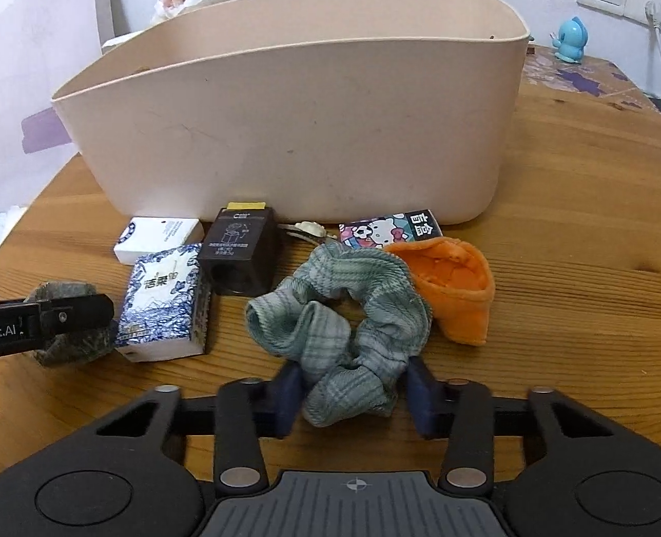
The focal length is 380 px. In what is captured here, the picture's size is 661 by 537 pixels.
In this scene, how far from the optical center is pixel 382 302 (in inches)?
5.31

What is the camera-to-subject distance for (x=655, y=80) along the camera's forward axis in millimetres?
421

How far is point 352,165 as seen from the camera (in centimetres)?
18.2

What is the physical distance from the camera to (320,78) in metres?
0.14

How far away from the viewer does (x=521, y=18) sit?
0.15m

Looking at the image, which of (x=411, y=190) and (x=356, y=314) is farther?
(x=411, y=190)

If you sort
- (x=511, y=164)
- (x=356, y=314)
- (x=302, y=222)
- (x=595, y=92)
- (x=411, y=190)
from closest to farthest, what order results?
(x=356, y=314)
(x=411, y=190)
(x=302, y=222)
(x=511, y=164)
(x=595, y=92)

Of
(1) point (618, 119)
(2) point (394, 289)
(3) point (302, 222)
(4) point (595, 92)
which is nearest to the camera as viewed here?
(2) point (394, 289)

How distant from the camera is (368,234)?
0.19m

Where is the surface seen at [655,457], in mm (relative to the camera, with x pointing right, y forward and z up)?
(61, 46, -36)

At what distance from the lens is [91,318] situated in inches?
6.36

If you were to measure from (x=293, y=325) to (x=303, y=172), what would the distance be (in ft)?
0.28

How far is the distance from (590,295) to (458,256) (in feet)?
0.28

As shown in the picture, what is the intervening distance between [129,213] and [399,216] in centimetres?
19.2

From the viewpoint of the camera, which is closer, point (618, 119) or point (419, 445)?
point (419, 445)

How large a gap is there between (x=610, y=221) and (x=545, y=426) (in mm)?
211

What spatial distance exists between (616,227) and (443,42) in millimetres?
178

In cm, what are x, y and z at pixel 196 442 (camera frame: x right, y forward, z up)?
(-6.2, 15.3, -7.7)

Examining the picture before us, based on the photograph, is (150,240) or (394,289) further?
(150,240)

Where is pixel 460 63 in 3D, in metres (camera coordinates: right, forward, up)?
(0.050, 0.131, 0.082)

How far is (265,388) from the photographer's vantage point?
104mm

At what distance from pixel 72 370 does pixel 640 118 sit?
567 millimetres

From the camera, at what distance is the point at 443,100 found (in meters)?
0.15
